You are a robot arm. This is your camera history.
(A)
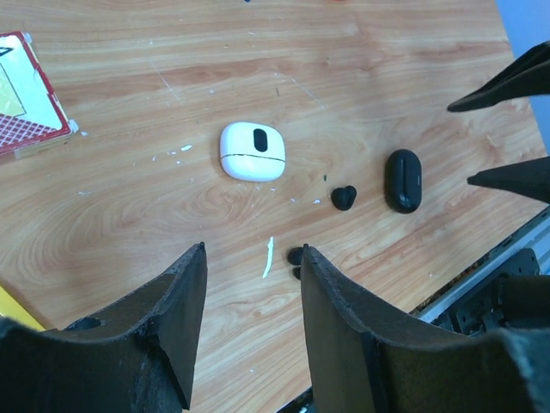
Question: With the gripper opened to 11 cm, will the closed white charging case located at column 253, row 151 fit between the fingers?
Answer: yep

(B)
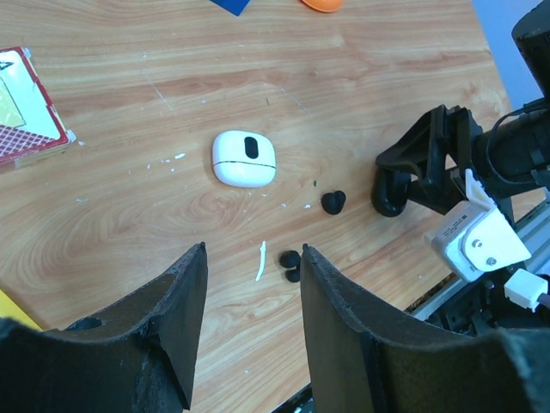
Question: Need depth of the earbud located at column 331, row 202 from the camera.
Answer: 34.6 cm

